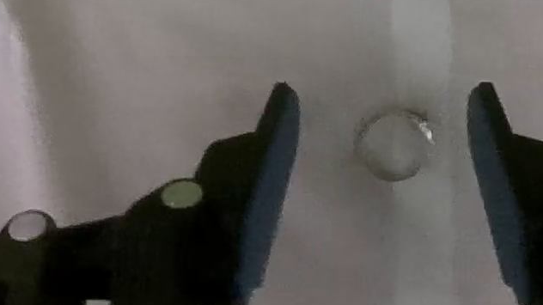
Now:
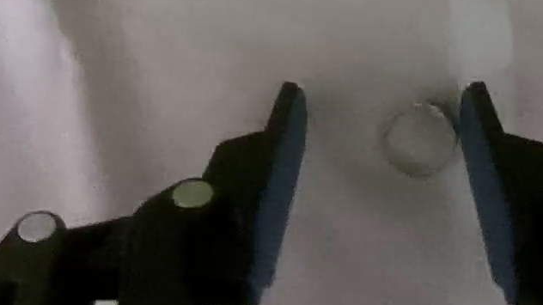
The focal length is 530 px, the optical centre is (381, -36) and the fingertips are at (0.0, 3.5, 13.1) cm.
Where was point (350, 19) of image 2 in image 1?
[295, 8]
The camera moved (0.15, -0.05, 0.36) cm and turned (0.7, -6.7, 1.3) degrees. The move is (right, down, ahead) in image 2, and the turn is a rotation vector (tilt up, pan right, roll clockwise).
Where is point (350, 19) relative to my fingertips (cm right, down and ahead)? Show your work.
Same point in image 1: (295, 8)
Lens distortion: small
With the camera's turn undone = (295, 8) rotated by (-0.7, 6.7, -1.3) degrees = (359, 15)
Disparity in x = 359 - 350 = 9 px, too small to triangulate
Estimated depth: about 13.7 cm
Right of the camera = (x - centre x) * depth / focal length = (350 - 381) * 13.7 / 530 = -0.8 cm
Down from the camera = (y - centre y) * depth / focal length = (19 - (-36)) * 13.7 / 530 = 1.4 cm
Offset = (right, down, depth) - fingertips = (-0.8, 1.4, 13.7) - (0.0, 3.5, 13.1) = (-0.8, -2.1, 0.6) cm
Would the fingertips close on that exact spot? maybe
